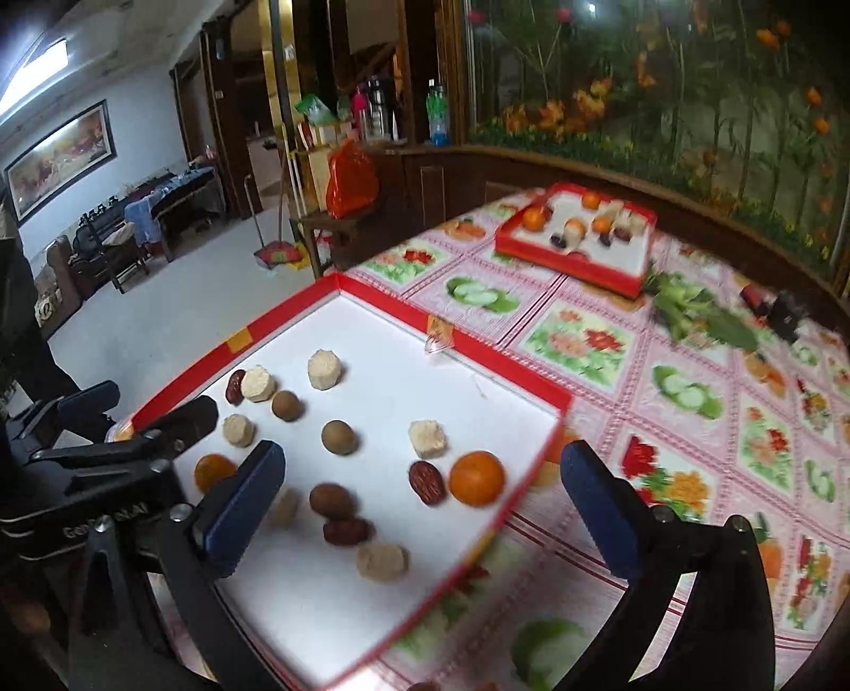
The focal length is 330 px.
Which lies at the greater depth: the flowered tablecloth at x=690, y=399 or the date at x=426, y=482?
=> the flowered tablecloth
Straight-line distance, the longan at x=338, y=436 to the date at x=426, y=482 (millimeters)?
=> ~64 mm
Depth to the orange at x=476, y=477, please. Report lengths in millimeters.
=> ~169 mm
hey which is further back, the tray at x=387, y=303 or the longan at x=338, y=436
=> the tray
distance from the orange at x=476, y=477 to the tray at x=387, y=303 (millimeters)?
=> ~187 mm
